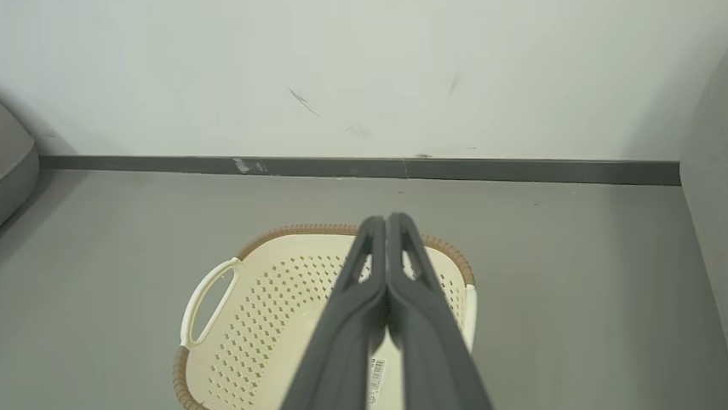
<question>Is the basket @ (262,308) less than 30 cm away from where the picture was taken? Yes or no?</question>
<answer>No</answer>
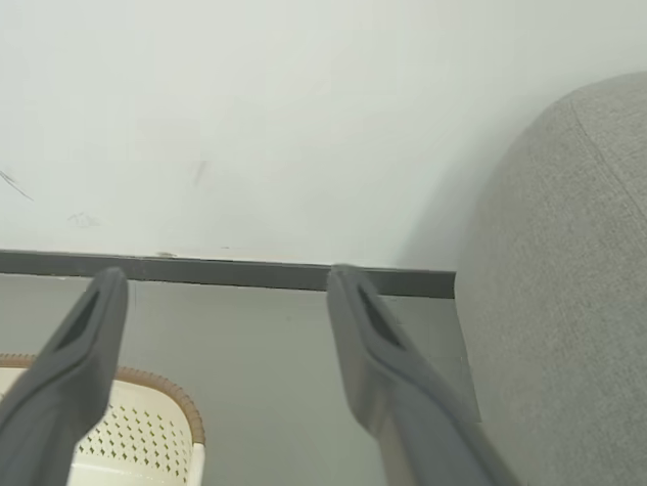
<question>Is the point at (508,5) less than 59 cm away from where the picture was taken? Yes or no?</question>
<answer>Yes</answer>
